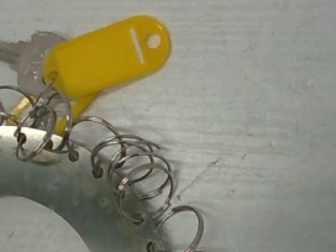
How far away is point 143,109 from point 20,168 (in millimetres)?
53

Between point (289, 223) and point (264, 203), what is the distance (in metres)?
0.010

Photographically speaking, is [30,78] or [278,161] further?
[30,78]

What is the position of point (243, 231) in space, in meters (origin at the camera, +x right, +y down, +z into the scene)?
(0.025, 0.035, 0.162)

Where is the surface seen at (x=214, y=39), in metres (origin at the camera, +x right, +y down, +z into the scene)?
(0.015, -0.028, 0.169)

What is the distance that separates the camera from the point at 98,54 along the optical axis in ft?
0.572

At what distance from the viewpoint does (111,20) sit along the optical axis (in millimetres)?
177

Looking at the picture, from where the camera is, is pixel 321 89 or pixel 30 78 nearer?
pixel 321 89

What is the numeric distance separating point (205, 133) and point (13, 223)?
0.081 meters

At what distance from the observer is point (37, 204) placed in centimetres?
17.9

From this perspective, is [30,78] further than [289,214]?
Yes

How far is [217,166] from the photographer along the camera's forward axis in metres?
0.165

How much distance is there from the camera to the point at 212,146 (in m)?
0.166

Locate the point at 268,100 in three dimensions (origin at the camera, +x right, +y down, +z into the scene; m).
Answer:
(0.032, -0.008, 0.163)

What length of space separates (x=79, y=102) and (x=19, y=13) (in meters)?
0.043

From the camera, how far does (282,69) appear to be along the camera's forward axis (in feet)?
0.536

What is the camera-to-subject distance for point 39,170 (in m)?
0.178

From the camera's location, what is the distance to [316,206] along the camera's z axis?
157mm

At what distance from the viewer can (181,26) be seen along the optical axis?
6.75 inches
